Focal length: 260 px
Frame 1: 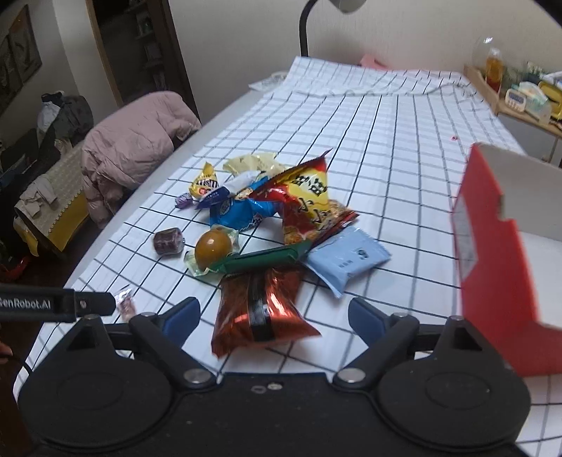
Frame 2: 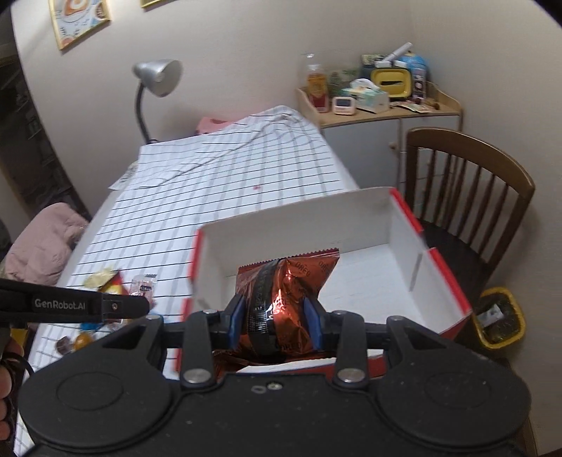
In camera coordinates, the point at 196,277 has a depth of 297 millimetres.
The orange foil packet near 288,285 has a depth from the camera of 127 millimetres.
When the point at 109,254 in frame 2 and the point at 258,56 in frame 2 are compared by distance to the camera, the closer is the point at 109,254 in frame 2.
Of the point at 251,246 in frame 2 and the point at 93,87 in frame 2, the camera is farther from the point at 93,87 in frame 2.
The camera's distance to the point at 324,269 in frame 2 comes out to 137 millimetres.
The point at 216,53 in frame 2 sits 850 millimetres from the camera.
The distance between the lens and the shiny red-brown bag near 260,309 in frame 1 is 186 millimetres.
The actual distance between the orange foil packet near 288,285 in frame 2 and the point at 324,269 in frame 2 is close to 23 millimetres.
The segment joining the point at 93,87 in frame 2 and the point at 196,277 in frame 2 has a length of 1168 millimetres.
